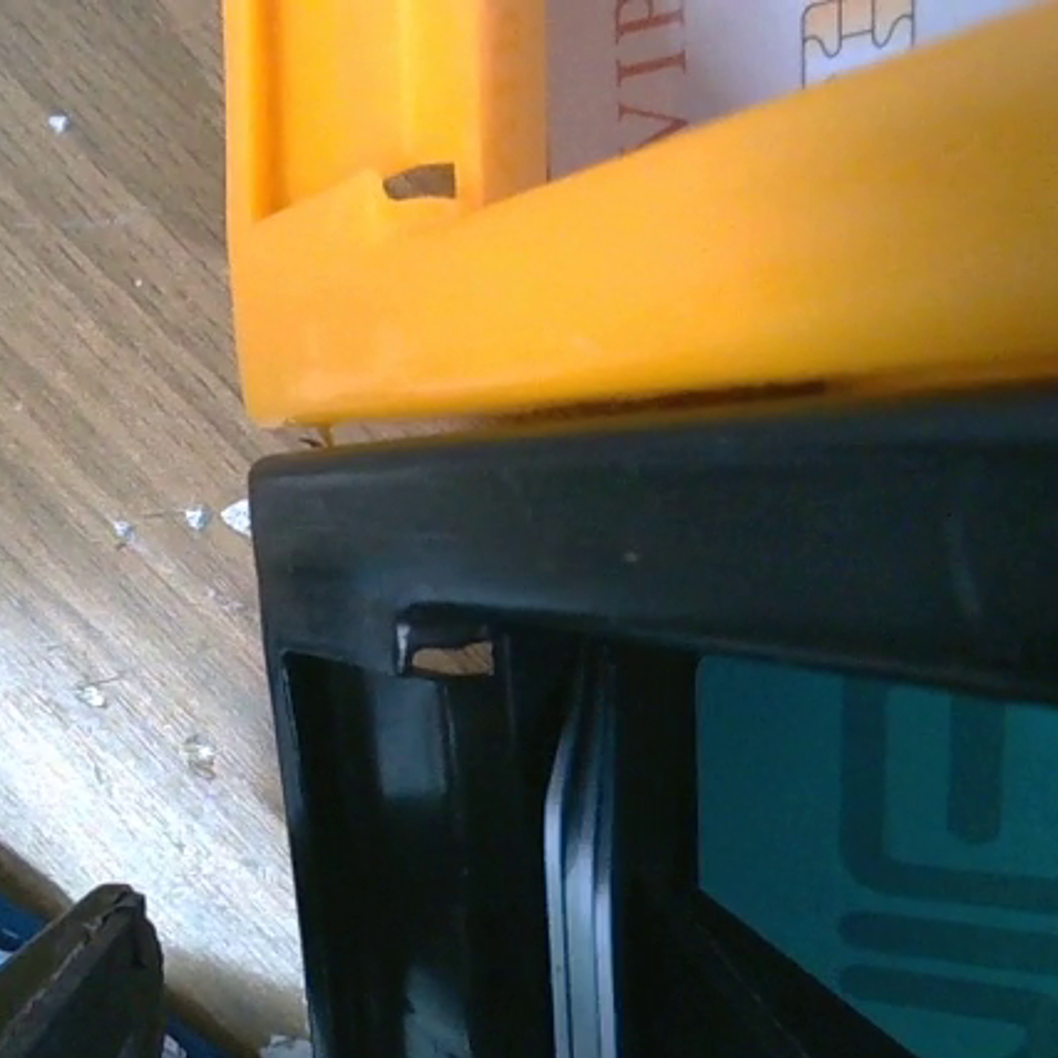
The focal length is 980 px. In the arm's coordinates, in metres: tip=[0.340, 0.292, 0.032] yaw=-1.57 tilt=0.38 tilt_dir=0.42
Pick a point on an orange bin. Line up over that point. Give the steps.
Orange bin: pixel (957, 212)
Where the gripper would land: (393, 933)
Error right in the image: about 0.028 m
Error up in the image: about 0.053 m
Image right, in the arm's axes = (cos(yaw), sin(yaw)) = (cos(-1.57), sin(-1.57)) = (0.001, -1.000)
Image up, in the arm's axes = (-sin(yaw), cos(yaw)) = (1.000, 0.001)
Move = error right * image right + error up * image up = 0.028 * (0.001, -1.000) + 0.053 * (1.000, 0.001) = (0.053, -0.028) m
Target = tip + move = (0.340, 0.292) + (0.053, -0.028) = (0.393, 0.264) m
Distance to move = sqrt(0.053^2 + (-0.028)^2) = 0.060 m
Lined up before the move (within 0.02 m)? 0.060 >= 0.02, so no
